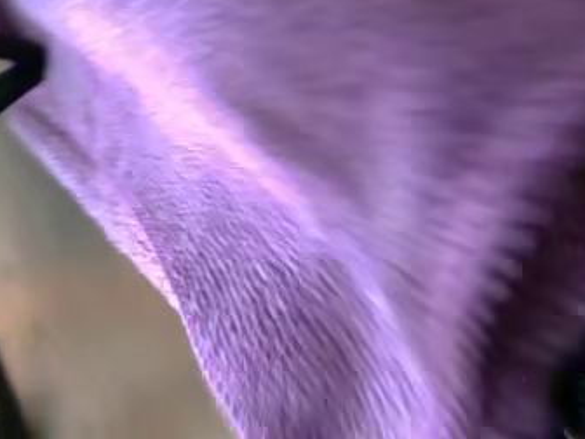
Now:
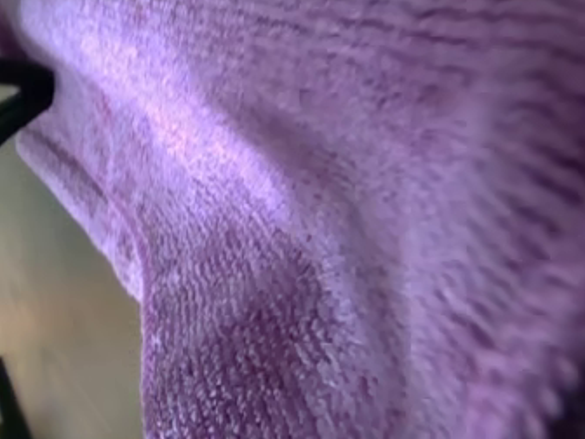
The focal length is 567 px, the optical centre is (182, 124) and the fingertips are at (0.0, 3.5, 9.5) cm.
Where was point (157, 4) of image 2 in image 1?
out of view
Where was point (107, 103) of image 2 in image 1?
[96, 75]
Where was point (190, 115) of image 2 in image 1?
[169, 90]
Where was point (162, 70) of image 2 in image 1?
[146, 48]
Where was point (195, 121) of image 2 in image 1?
[174, 94]
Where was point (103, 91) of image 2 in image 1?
[93, 64]
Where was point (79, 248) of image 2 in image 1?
[70, 218]
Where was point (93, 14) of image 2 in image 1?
out of view
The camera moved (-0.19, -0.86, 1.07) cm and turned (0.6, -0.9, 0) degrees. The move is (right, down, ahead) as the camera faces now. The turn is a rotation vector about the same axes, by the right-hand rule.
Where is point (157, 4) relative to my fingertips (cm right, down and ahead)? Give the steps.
Same point in image 1: out of view, so can't triangulate
Depth by eye ~ 14.6 cm
Right of the camera = (x - centre x) * depth / focal length = (157 - 182) * 14.6 / 567 = -0.6 cm
Down from the camera = (y - centre y) * depth / focal length = (4 - 124) * 14.6 / 567 = -3.1 cm
Offset = (right, down, depth) - fingertips = (-0.6, -3.1, 14.6) - (0.0, 3.5, 9.5) = (-0.6, -6.6, 5.1) cm
Between the fingers? no
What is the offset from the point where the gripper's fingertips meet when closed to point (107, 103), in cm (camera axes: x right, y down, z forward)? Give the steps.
Same point in image 1: (96, 75)
Lens distortion: small
Without the rotation = (96, 75) rotated by (-0.6, 0.9, 0) degrees = (105, 81)
Parallax in y = 81 - 103 = -22 px
Pixels from centre = 81 - 124 = -43 px
Depth = (focal length * move down - pixels from centre * move ahead) / parallax = (567 * (-0.86) - (-43) * 1.07) / (-22) = (-487.62 - (-46.01)) / (-22) = -441.61 / (-22) = 20.1 cm
Right of the camera = (x - centre x) * depth / focal length = (107 - 182) * 20.1 / 567 = -2.7 cm
Down from the camera = (y - centre y) * depth / focal length = (103 - 124) * 20.1 / 567 = -0.7 cm
Offset = (right, down, depth) - fingertips = (-2.7, -0.7, 20.1) - (0.0, 3.5, 9.5) = (-2.7, -4.2, 10.6) cm
Between the fingers? no
